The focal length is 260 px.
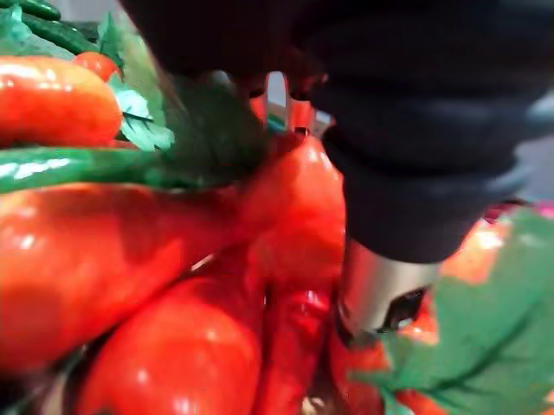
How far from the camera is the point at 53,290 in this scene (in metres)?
0.051

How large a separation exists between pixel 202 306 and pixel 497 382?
8.8 cm

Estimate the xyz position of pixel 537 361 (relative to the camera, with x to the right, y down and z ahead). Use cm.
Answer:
(7.5, 4.4, 7.7)

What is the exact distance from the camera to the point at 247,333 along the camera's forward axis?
0.071 m

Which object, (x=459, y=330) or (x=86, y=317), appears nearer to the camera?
(x=86, y=317)

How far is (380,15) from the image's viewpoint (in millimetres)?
41

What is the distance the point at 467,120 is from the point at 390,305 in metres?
0.047

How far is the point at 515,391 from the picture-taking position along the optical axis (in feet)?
0.246

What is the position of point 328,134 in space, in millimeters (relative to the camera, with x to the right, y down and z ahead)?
(11, -20, 64)

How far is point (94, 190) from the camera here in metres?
0.064

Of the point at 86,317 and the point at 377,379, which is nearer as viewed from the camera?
the point at 86,317

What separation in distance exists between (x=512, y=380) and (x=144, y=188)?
0.396 ft

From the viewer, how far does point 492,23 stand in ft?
0.108

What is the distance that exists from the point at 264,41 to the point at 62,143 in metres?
0.073

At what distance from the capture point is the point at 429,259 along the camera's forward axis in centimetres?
6.2

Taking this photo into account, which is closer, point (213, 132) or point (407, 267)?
point (407, 267)

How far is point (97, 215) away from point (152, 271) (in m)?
0.019

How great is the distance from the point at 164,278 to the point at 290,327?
4.2 cm

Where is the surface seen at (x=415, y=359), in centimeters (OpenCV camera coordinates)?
(3.8, 4.2, 7.6)

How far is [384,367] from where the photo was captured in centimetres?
7.6

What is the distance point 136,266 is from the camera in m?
0.064
